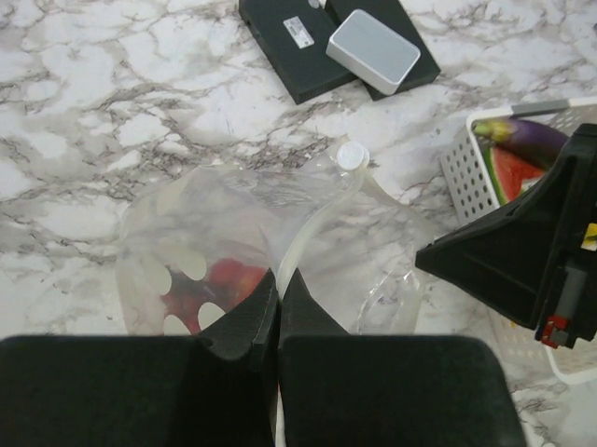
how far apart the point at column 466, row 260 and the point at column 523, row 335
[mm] 228 mm
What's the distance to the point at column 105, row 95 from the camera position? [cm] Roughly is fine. 44 cm
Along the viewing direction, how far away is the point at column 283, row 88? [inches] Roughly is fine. 19 in
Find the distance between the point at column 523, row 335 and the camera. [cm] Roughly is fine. 38 cm
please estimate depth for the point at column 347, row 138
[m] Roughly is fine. 0.47 m
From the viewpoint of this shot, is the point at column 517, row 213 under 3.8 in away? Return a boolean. False
